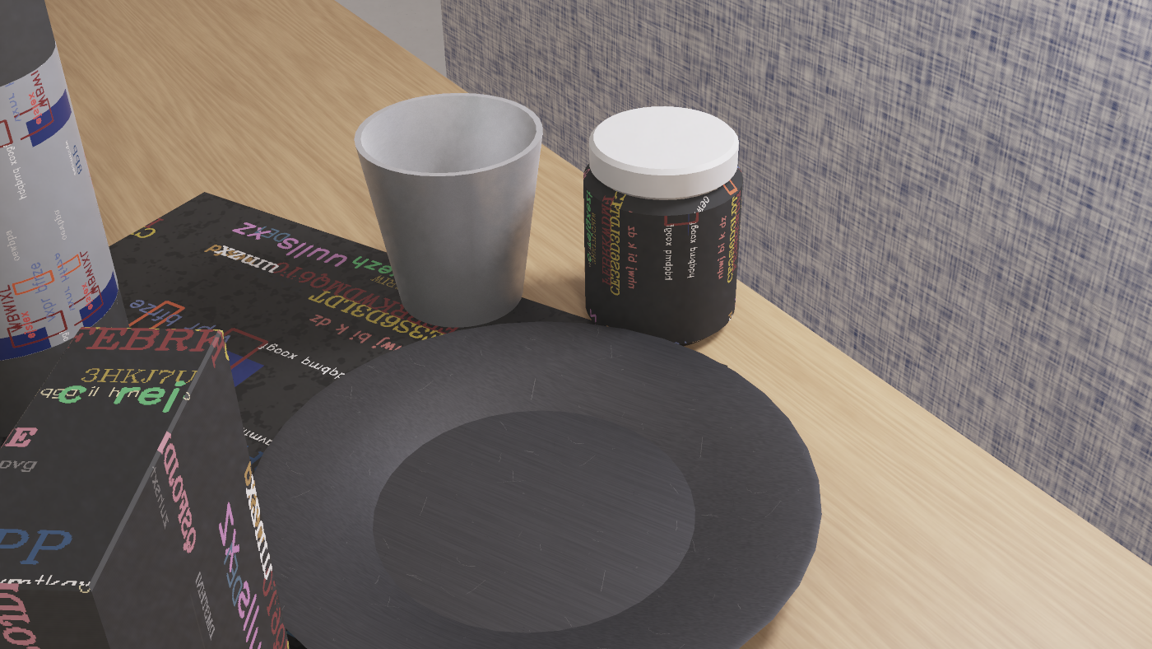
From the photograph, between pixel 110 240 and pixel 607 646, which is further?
pixel 110 240

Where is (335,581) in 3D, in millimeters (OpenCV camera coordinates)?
(-87, 93, 467)

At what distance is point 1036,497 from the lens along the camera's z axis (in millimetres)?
514

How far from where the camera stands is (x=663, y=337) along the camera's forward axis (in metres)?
0.591

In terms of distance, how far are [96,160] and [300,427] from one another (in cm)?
33.3

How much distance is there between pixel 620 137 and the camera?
0.574 m

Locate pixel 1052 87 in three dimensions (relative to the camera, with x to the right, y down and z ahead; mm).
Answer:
(293, -146, 792)

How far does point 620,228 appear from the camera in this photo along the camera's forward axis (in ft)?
1.857

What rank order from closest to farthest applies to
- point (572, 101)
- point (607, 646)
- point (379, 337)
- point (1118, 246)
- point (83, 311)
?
point (607, 646) < point (83, 311) < point (379, 337) < point (1118, 246) < point (572, 101)

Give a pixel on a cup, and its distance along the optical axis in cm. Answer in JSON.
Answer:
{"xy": [454, 215], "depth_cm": 57.4}

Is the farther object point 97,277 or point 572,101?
point 572,101

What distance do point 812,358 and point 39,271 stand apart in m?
0.338

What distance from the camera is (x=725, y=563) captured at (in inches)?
18.58

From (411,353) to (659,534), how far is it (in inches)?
5.81

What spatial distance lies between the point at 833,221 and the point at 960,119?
0.168 meters

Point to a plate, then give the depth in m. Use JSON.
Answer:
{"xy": [537, 497], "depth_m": 0.513}

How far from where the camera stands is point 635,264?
57.2 cm

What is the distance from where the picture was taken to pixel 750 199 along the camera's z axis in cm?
109.4

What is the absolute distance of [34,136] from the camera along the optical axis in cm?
50.2
